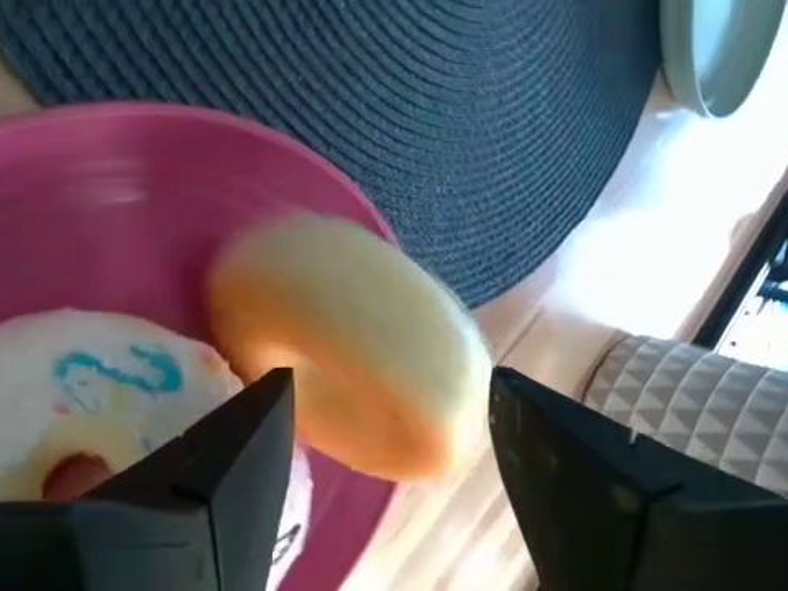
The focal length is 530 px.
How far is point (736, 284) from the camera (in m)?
0.513
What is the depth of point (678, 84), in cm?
31.4
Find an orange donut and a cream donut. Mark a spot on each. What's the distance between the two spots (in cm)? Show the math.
Orange donut: pixel (329, 309), depth ≈ 12.3 cm
Cream donut: pixel (77, 383), depth ≈ 10.3 cm
Offset in the image plane ≈ 5.0 cm
Depth offset = 12.3 - 10.3 = 2.0 cm
Straight-line distance = √(offset in the image plane² + depth offset²) = √(5.0² + 2.0²) = 5.4 cm
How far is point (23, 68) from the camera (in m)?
0.117
